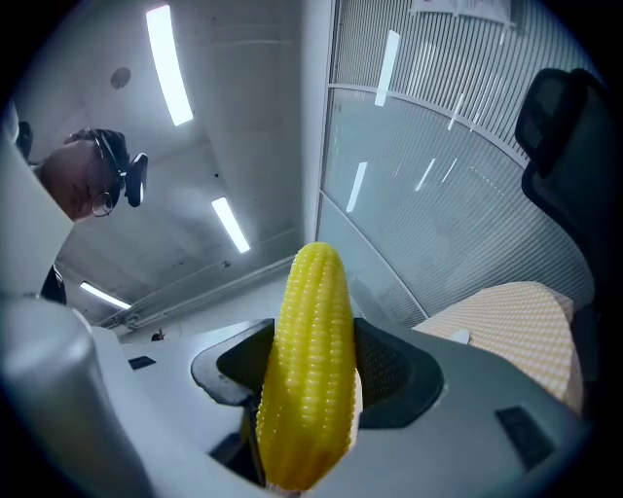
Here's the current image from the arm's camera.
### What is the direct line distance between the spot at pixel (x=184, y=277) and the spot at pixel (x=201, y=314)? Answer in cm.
About 99.7cm apart.

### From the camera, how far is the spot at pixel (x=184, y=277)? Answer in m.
Around 2.768m.

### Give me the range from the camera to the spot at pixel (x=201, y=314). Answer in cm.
293.6cm or so.

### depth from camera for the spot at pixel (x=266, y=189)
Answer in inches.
About 100.4in.

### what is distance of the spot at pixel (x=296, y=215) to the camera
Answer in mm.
That's 2936mm.

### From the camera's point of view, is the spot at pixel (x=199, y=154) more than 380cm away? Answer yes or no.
no

